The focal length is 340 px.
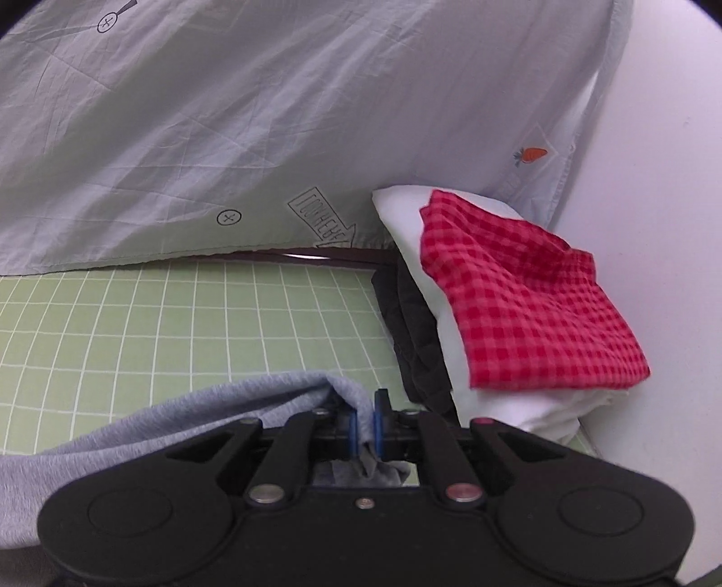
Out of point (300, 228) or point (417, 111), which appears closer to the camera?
point (417, 111)

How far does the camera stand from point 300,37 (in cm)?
24.3

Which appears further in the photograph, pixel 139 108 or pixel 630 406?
pixel 630 406

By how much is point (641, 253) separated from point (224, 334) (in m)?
0.52

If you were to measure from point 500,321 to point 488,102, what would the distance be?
0.31 meters

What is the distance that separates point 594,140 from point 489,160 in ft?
0.59

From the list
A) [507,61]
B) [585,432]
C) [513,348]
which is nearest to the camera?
[513,348]

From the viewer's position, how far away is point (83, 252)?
11.64 inches

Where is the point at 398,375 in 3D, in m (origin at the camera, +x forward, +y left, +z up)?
(0.372, -0.032, -0.069)

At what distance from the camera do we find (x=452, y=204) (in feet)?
0.93

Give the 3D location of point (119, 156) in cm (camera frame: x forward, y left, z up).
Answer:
(26.3, 27.4, 17.2)

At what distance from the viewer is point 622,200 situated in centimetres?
35.0

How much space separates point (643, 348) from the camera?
1.077 feet

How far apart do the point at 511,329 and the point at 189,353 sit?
11.28 inches

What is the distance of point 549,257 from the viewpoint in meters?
0.29

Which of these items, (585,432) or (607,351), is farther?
(585,432)

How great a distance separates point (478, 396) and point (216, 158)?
0.33m

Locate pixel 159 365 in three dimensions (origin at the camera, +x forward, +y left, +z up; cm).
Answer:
(27.1, 19.8, -4.9)

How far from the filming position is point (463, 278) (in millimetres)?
241

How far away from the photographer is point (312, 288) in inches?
17.31

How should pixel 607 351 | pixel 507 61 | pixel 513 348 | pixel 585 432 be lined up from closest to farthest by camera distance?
pixel 513 348
pixel 607 351
pixel 507 61
pixel 585 432

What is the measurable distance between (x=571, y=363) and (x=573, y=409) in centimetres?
8.3

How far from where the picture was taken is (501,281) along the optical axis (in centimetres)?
24.7
